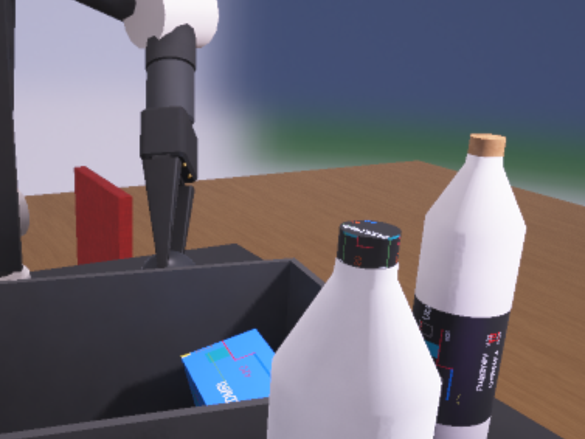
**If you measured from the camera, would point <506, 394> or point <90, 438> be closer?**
point <90, 438>

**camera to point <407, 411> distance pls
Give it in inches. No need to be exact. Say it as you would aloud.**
thirteen inches

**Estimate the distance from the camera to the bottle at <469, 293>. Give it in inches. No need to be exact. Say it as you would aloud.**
twenty-six inches

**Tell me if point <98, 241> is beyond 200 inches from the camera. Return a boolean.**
false

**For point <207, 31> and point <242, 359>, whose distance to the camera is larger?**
point <207, 31>

